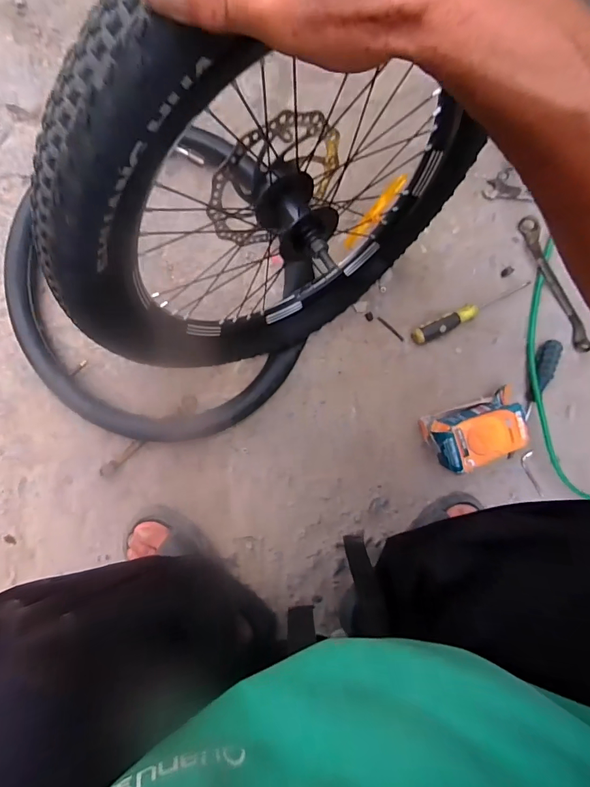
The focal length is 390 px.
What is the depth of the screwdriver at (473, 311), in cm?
60.3
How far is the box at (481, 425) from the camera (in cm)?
58.7
